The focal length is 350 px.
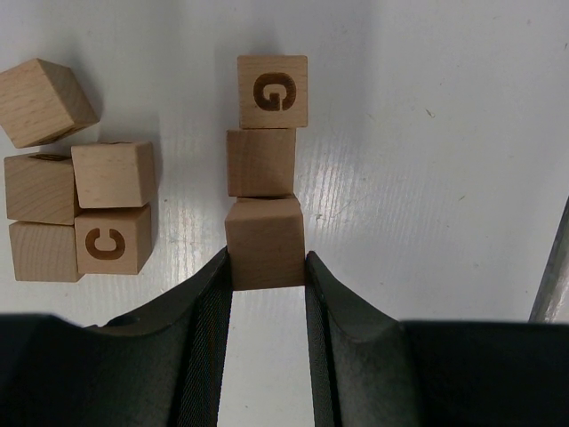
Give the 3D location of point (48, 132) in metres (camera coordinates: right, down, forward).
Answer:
(-0.106, -0.038, 0.155)

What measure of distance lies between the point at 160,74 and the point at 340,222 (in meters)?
0.131

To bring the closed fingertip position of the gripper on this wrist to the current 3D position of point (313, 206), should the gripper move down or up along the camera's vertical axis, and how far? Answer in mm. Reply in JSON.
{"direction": "up", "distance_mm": 23}

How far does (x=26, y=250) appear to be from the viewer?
0.553ft

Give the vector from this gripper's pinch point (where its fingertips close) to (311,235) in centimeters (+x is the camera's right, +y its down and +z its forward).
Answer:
(2.3, -0.6, 6.5)

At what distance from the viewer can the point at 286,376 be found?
0.242 meters

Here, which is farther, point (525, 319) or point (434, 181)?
point (525, 319)

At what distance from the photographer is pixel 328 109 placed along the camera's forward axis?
195mm

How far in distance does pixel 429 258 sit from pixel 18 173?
0.235 meters

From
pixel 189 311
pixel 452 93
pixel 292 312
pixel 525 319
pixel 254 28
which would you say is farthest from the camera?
pixel 525 319

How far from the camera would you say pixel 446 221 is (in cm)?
22.3

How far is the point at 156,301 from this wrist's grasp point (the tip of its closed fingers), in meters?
0.065

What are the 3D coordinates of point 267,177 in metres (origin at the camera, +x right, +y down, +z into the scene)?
(-0.007, -0.017, 0.158)

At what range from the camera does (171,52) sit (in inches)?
7.01

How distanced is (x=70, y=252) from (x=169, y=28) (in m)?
0.123

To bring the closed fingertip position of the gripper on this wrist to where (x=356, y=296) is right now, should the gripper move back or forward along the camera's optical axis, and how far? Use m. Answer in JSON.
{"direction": "back", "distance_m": 0.054}

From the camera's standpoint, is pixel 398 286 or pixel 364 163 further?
pixel 398 286

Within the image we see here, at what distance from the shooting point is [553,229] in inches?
9.20

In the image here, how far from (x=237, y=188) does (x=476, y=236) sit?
0.166 m

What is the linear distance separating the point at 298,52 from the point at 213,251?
0.400 ft

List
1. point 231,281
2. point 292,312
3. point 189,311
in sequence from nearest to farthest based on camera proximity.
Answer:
point 189,311
point 231,281
point 292,312

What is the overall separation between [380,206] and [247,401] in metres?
0.164

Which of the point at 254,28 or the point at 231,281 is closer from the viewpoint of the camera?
the point at 231,281

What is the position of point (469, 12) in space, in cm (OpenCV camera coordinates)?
(10.3, -11.2, 18.9)

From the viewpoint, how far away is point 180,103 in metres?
0.185

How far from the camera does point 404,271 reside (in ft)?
0.752

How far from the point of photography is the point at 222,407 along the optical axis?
0.797ft
